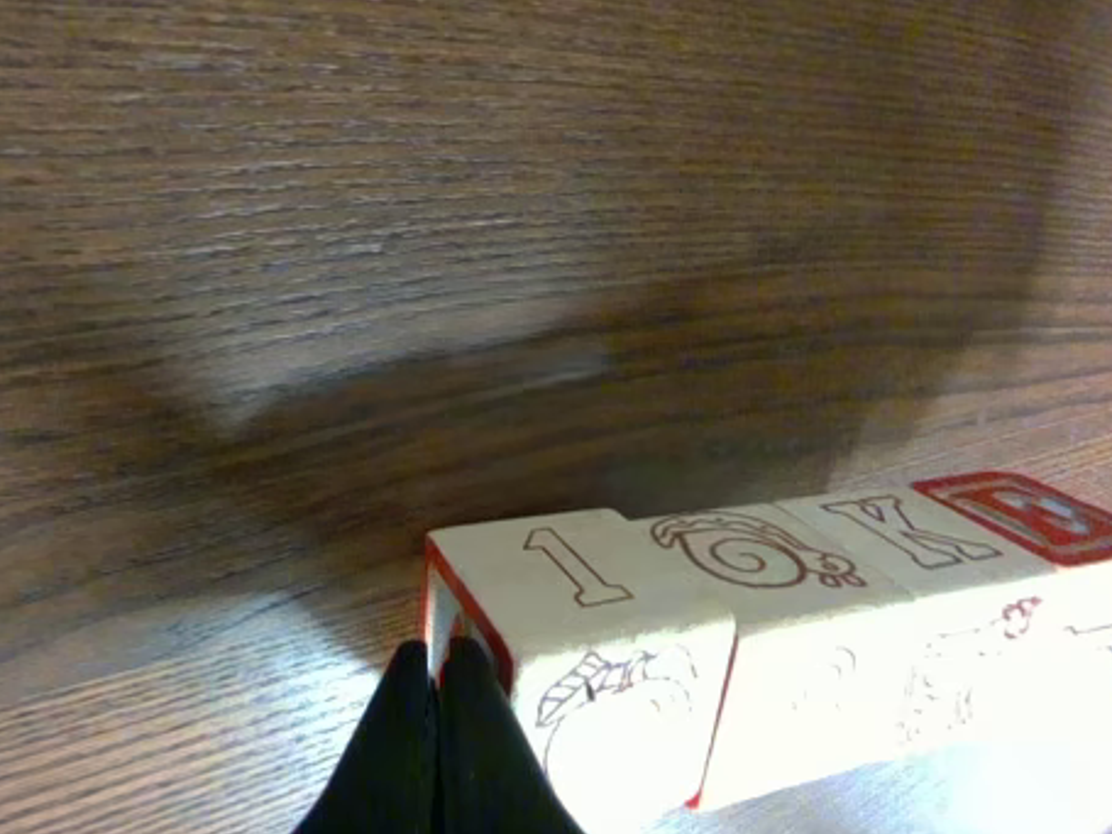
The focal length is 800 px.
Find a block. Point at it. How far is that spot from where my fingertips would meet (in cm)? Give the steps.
Where the fingertips would meet: pixel (438, 681), depth ≈ 9.5 cm
Block: pixel (604, 629), depth ≈ 8.9 cm
Ahead = object depth - fingertip depth = 8.9 - 9.5 = -0.6 cm
Right of the fingertips ≈ 1.9 cm
Down from the fingertips ≈ -0.8 cm
Straight-line distance = sqrt(ahead^2 + right^2 + down^2) = sqrt((-0.6)^2 + 1.9^2 + (-0.8)^2) = 2.1 cm
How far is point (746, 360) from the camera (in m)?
0.137
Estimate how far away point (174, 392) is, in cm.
8.7
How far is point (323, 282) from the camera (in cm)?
9.2
